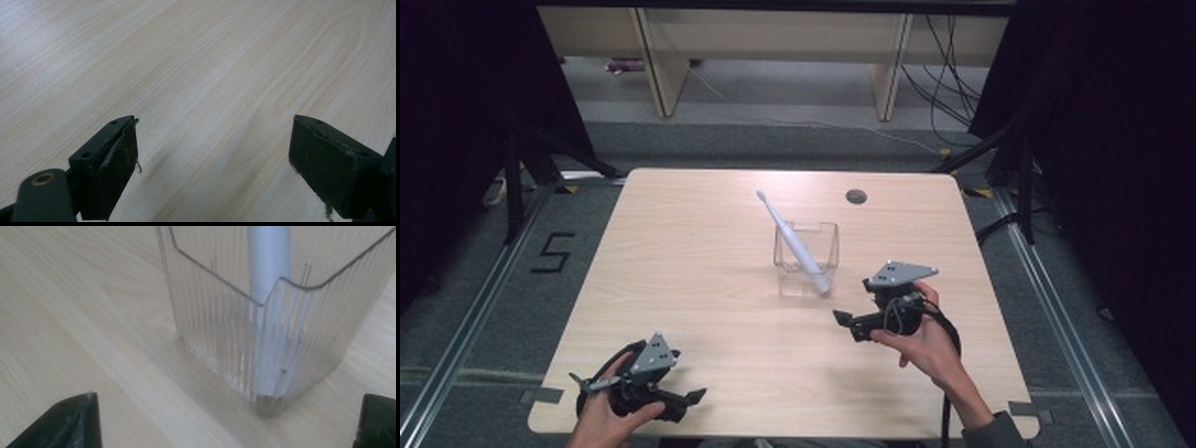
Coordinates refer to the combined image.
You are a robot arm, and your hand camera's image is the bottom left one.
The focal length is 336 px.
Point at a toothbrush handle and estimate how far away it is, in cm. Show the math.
Location: (270, 249)
Endpoints: (249, 252), (289, 252)
Apparent span = 289 - 249 = 40 px
Real span: about 2.2 cm
Depth = focal length * real span / apparent span = 336 * 2.2 / 40 = 18.5 cm
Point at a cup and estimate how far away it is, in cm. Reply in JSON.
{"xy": [302, 304], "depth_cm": 13.0}
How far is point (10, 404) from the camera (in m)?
0.23
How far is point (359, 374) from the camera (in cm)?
23.3
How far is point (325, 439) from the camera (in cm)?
20.6
